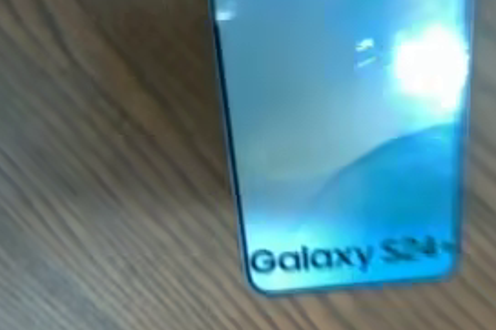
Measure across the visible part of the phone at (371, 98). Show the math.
Real size ≈ 7.5 cm
Edge pixels: (223, 98), (465, 98)
Size in the image = 465 - 223 = 242 px
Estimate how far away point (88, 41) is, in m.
0.18
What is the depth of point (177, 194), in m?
0.20
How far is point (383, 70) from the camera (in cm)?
17.9
